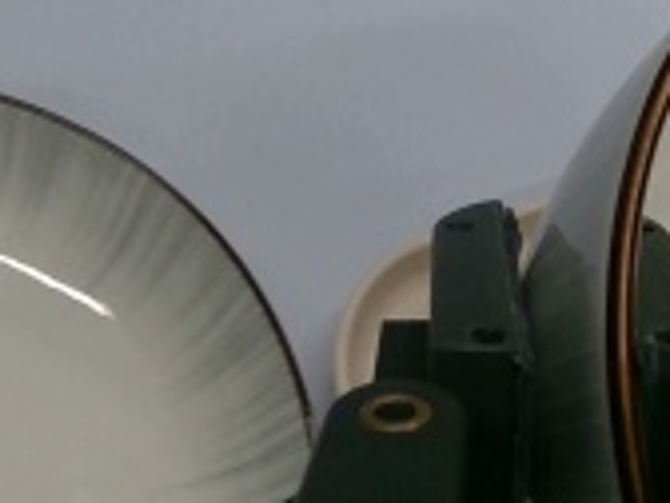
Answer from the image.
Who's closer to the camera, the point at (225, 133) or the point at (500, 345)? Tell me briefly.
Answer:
Should be the point at (500, 345).
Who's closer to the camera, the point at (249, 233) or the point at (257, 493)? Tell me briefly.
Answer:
Should be the point at (257, 493).
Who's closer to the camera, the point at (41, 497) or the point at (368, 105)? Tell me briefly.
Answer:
Should be the point at (41, 497).
